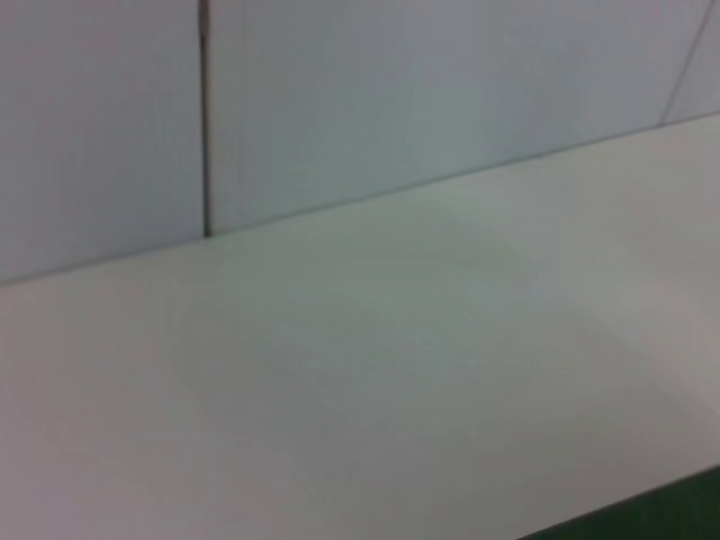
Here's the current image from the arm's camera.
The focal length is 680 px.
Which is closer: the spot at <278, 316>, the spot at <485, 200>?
the spot at <278, 316>
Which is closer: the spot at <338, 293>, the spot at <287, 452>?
the spot at <287, 452>
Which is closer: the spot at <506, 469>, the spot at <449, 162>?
the spot at <506, 469>
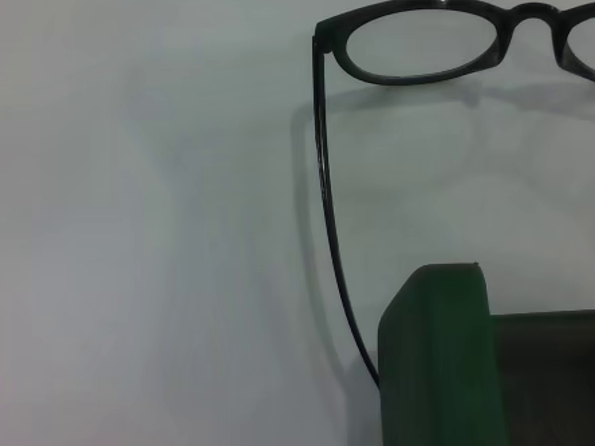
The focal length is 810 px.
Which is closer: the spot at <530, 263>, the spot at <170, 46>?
the spot at <530, 263>
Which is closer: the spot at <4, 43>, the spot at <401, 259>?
the spot at <401, 259>
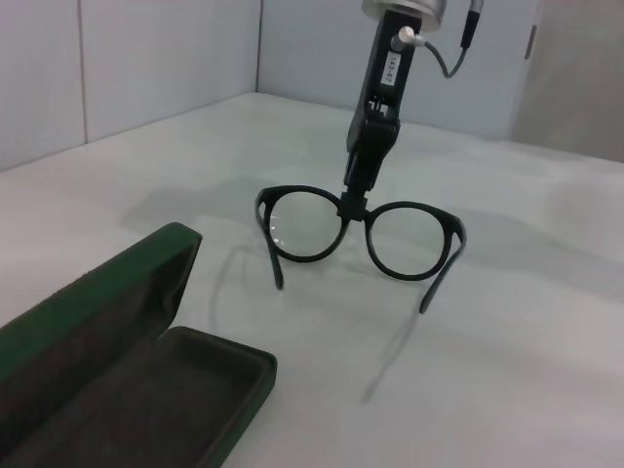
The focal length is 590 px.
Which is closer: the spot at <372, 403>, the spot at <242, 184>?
the spot at <372, 403>
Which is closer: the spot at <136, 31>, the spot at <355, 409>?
the spot at <355, 409>
